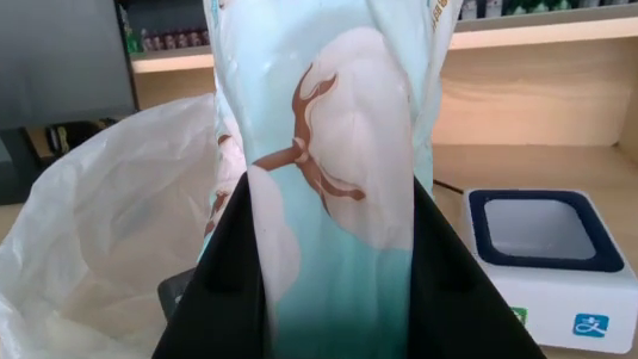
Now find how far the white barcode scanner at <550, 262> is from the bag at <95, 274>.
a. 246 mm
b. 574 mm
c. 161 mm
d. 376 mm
d
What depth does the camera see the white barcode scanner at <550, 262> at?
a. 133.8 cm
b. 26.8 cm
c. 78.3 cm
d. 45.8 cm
b
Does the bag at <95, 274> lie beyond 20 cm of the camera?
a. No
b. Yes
b
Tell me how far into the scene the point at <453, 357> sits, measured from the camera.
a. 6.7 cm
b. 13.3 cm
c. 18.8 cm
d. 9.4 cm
a
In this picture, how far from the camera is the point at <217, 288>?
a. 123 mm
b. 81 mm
b
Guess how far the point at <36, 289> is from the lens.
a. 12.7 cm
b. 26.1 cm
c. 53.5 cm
b
